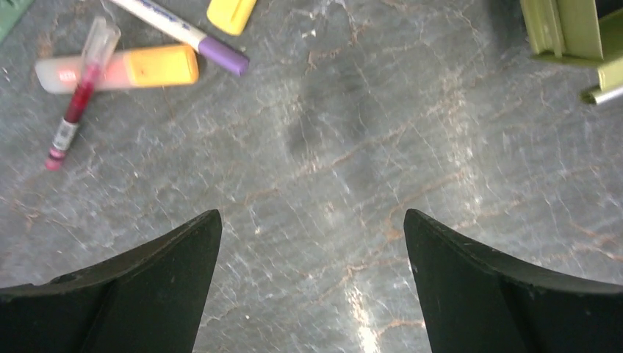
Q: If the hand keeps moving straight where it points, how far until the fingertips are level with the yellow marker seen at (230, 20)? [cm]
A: 11.3 cm
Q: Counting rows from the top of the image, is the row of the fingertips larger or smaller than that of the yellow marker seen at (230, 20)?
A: Larger
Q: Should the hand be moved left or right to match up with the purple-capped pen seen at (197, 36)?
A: Left
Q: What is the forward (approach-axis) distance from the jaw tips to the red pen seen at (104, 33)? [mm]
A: 106 mm
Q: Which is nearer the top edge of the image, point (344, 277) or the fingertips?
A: The fingertips
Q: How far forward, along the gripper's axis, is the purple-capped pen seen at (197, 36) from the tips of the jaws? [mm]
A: 114 mm
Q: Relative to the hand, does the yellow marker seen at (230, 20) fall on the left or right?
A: Left
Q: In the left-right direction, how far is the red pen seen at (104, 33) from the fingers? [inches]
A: Left by 4.9 in
